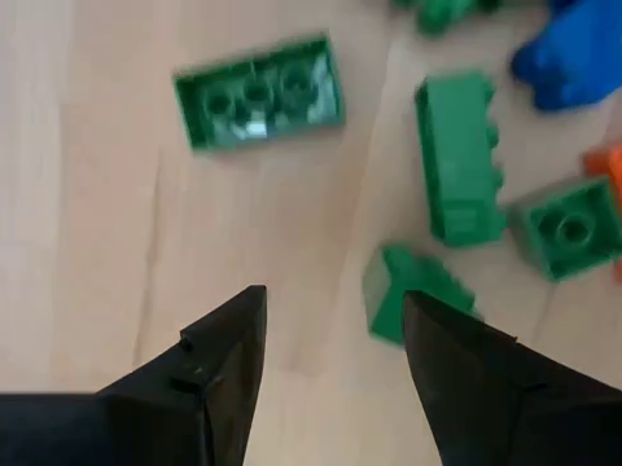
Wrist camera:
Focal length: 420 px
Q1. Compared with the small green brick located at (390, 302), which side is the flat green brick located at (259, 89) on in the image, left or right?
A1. left

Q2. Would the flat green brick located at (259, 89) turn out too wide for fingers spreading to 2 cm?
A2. Yes.

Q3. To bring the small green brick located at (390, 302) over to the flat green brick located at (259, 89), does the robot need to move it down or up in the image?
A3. up

